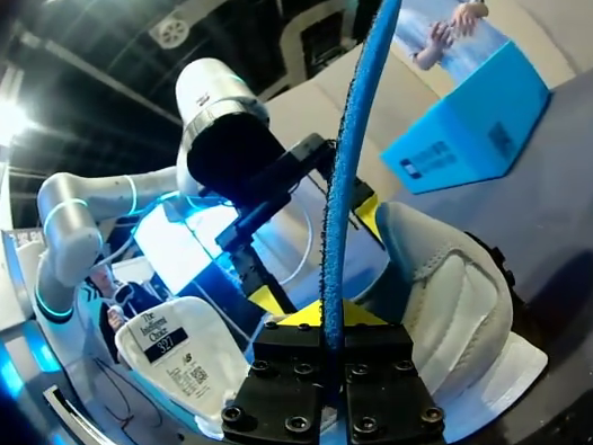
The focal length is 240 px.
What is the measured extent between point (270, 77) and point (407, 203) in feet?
15.05

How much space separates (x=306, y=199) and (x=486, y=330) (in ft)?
5.85

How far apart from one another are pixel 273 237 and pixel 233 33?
333.5 centimetres

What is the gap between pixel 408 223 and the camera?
0.10 metres

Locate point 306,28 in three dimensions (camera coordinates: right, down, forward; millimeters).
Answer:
(12, -3634, 3377)

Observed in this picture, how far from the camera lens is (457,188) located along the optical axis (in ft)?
1.16

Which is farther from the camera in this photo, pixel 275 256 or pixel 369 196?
pixel 275 256

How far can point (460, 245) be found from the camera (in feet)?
0.28

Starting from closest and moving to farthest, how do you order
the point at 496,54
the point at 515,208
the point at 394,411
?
1. the point at 394,411
2. the point at 515,208
3. the point at 496,54

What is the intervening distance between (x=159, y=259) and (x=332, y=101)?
1.97m

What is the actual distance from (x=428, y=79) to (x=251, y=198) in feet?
7.65

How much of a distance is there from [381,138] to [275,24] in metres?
3.12

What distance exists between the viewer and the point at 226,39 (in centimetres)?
287.2

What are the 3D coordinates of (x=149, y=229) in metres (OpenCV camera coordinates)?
(-1.228, 0.065, 1.694)

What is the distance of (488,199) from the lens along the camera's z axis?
0.23m

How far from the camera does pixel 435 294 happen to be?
81 millimetres

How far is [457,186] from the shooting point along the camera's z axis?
0.37 metres

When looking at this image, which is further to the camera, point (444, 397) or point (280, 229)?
point (280, 229)

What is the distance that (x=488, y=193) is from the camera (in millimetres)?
244

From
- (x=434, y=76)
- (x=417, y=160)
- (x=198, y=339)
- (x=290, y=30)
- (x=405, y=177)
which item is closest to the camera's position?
(x=198, y=339)

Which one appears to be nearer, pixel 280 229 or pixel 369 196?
pixel 369 196

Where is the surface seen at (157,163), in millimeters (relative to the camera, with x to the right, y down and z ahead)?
(-2836, -1115, 4071)

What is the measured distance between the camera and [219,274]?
1.94 metres
